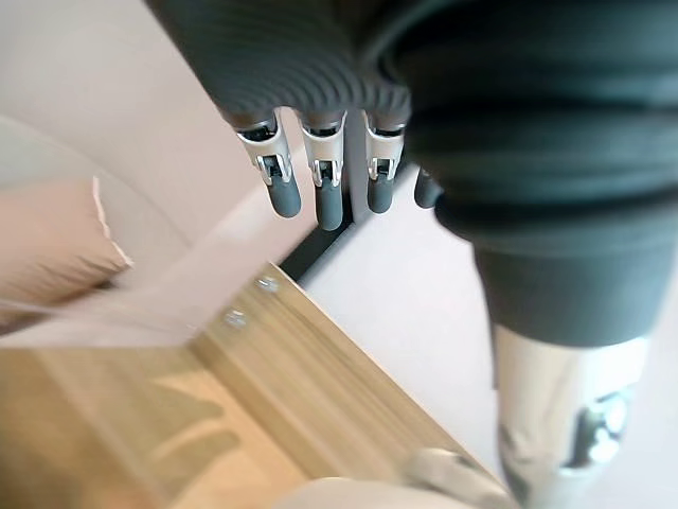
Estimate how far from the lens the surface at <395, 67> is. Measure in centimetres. That's 5.3 cm.
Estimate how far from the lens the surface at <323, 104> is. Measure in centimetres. That's 7.0 cm.
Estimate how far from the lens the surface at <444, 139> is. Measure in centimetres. That's 5.0 cm.
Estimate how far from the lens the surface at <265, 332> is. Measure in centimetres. That's 18.4 cm.
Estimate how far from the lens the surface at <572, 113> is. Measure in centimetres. That's 4.0 cm.
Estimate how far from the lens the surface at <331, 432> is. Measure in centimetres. That's 16.9 cm.
